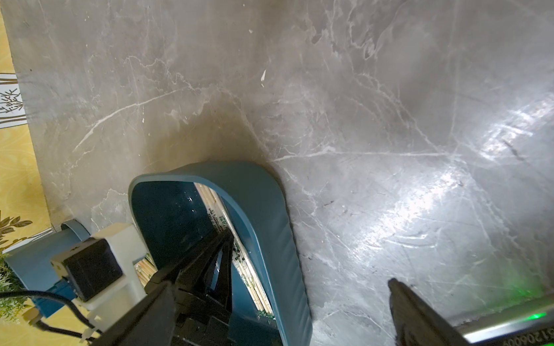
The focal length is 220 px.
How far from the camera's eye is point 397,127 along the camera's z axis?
5.94 inches

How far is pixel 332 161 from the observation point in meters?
0.181

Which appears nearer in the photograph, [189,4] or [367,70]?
[367,70]

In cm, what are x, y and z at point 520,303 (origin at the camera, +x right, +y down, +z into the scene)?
(16.8, 8.4, 15.8)

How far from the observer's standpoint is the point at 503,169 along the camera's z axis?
0.134 metres

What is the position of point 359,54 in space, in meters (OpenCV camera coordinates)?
(0.054, -0.073, 0.145)

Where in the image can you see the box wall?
[262, 214]

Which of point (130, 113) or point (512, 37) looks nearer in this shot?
point (512, 37)

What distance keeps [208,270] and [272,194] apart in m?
0.101

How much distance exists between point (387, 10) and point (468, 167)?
0.339 ft

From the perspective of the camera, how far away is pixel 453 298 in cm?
17.8

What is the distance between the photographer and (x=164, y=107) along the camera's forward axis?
0.251 m

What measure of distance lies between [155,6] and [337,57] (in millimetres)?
182

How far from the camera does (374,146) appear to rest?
0.162 m

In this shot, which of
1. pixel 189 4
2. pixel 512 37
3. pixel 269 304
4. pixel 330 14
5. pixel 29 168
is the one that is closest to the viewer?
pixel 512 37

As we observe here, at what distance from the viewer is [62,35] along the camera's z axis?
0.292 metres

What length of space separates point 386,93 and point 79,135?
474mm

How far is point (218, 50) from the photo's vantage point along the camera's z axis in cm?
19.1
